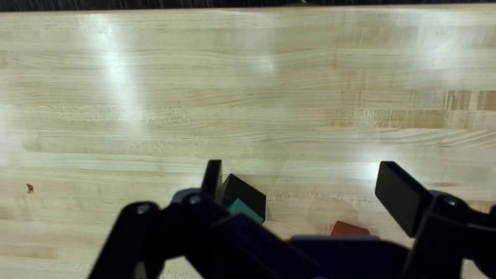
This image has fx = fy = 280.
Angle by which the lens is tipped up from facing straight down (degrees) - 19 degrees
